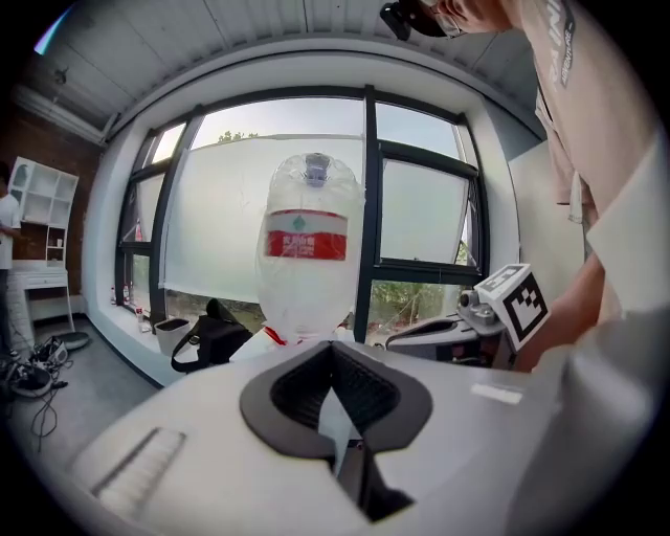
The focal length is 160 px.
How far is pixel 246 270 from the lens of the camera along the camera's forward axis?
0.985 metres

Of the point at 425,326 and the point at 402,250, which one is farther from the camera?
the point at 402,250

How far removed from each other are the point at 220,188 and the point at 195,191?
0.920 feet

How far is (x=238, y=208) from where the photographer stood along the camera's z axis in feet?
3.200

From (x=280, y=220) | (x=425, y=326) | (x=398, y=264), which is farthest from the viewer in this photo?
(x=398, y=264)

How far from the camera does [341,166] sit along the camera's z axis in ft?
1.108

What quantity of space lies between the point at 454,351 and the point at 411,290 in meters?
0.976

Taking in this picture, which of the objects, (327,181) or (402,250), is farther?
(402,250)

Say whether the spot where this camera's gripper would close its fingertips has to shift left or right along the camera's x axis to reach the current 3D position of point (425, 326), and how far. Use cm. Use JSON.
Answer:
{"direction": "right", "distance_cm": 11.8}

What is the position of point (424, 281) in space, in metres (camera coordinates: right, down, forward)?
(0.572, 0.091, 0.917)

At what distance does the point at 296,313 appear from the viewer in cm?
31.1

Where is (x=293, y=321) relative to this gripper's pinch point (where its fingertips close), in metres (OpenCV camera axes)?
(-0.092, 0.062, 0.203)

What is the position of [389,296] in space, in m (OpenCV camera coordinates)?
(0.376, 0.203, 1.017)

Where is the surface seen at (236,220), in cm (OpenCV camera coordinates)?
(-68.2, -32.4, 97.7)

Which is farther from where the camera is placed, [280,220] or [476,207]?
[476,207]

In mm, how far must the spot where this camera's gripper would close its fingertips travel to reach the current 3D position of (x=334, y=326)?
311

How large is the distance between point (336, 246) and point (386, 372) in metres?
0.284

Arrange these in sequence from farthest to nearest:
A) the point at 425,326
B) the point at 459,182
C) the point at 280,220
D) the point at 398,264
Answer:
the point at 459,182
the point at 398,264
the point at 280,220
the point at 425,326

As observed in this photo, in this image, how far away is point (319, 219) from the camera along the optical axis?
0.311 meters

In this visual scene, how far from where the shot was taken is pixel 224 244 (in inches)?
38.67

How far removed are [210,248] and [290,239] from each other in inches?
41.71

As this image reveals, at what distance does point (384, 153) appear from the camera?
91.4 centimetres

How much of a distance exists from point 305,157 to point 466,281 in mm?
1225

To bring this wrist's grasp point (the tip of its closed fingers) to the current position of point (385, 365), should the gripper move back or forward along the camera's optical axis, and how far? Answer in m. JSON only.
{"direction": "back", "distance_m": 0.044}

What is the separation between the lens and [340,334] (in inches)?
19.25

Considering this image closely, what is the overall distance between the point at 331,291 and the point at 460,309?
0.801 feet

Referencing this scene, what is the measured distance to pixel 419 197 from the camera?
1014mm
